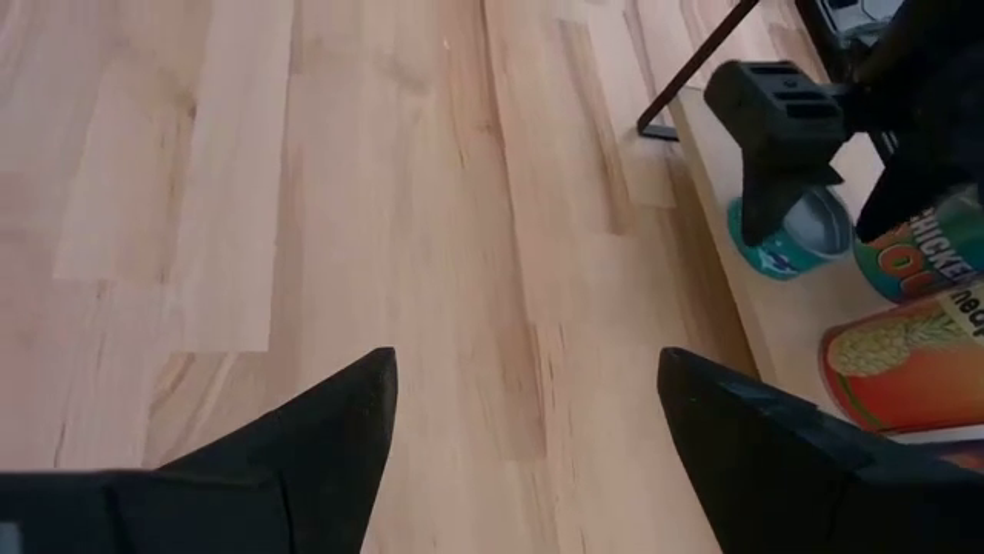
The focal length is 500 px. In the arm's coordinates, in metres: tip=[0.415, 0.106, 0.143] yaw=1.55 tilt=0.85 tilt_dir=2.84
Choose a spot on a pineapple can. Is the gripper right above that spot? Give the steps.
Pineapple can: at (909, 362)
Where the gripper would land: (412, 451)
Offset right in the picture ≈ 0.232 m
Offset up in the picture ≈ 0.041 m
Picture right, in the arm's axes = (cos(yaw), sin(yaw)) = (cos(1.55), sin(1.55)) = (0.021, 1.000)
Picture up, in the arm's axes = (-sin(yaw), cos(yaw)) = (-1.000, 0.021)
Move = offset right × picture right + offset up × picture up = 0.232 × (0.021, 1.000) + 0.041 × (-1.000, 0.021) = (-0.036, 0.233) m
Goal = tip + move = (0.415, 0.106) + (-0.036, 0.233) = (0.379, 0.339) m
Distance to move = √((-0.036)² + 0.233²) = 0.236 m
Lined up (within 0.02 m)? 0.236 ≥ 0.02, so no
